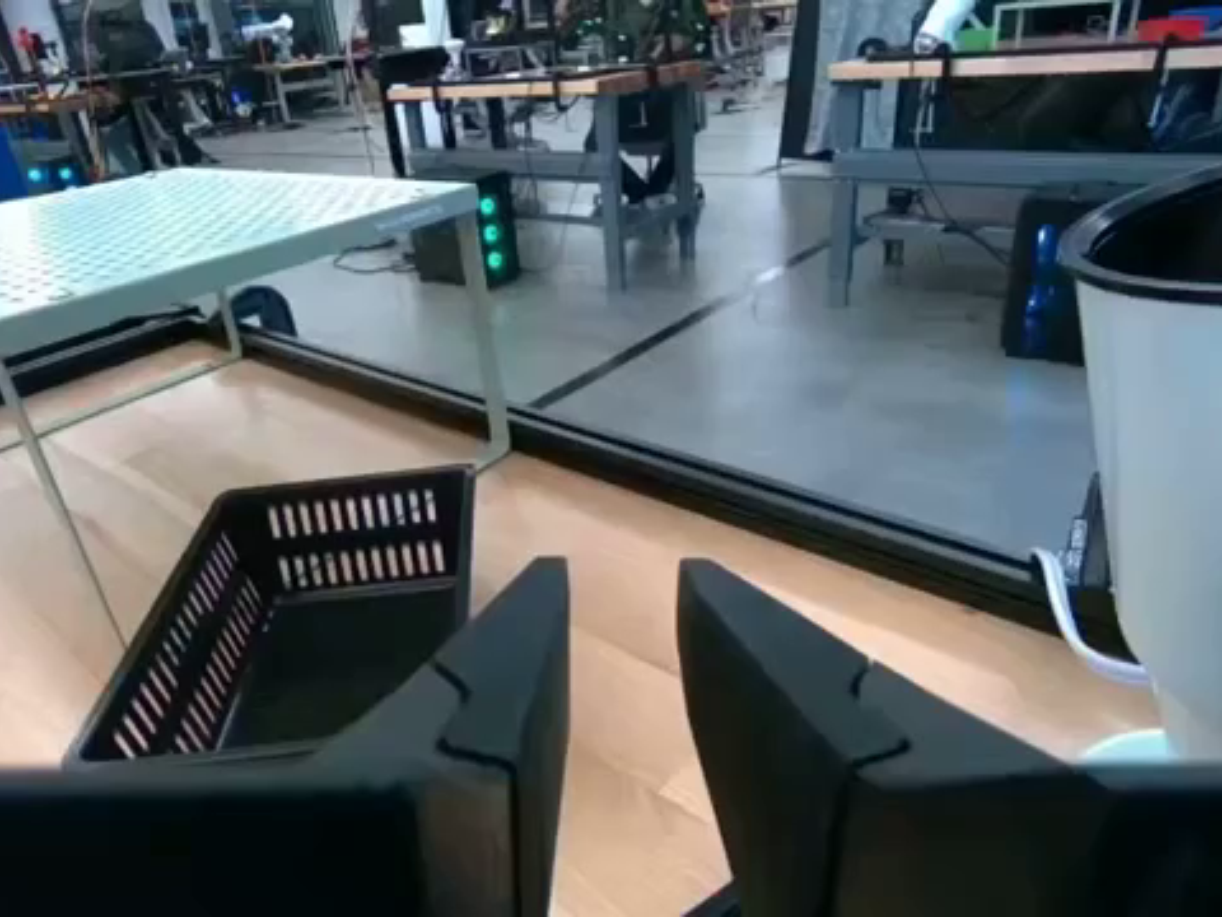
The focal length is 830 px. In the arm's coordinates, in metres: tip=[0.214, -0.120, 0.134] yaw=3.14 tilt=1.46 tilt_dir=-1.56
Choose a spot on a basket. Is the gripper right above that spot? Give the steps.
Basket: pixel (294, 612)
Where the gripper would land: below the picture
Offset right in the picture ≈ -0.142 m
Offset up in the picture ≈ 0.206 m
Picture right, in the arm's axes = (cos(yaw), sin(yaw)) = (cos(3.14), sin(3.14)) = (-1.000, 0.002)
Picture up, in the arm's axes = (-sin(yaw), cos(yaw)) = (-0.002, -1.000)
Move = offset right * picture right + offset up * picture up = -0.142 * (-1.000, 0.002) + 0.206 * (-0.002, -1.000) = (0.142, -0.206) m
Target = tip + move = (0.214, -0.120) + (0.142, -0.206) = (0.356, -0.326) m
Length of the move = sqrt(0.142^2 + (-0.206)^2) = 0.250 m
Lined up (within 0.02 m)? 0.250 >= 0.02, so no
